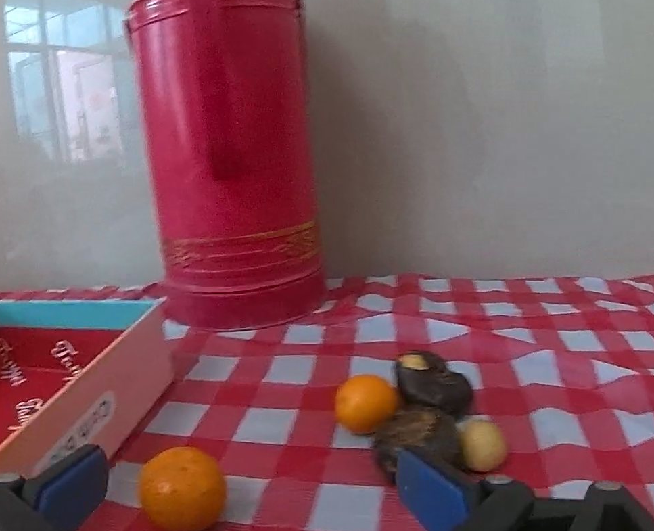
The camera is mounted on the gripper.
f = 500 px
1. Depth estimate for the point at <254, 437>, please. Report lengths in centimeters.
~25.6 cm.
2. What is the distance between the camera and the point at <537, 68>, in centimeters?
~45.0 cm.
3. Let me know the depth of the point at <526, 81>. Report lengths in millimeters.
~456 mm.
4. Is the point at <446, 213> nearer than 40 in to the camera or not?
Yes.
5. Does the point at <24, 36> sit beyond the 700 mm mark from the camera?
No.
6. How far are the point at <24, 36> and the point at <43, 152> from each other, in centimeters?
~16.0 cm.
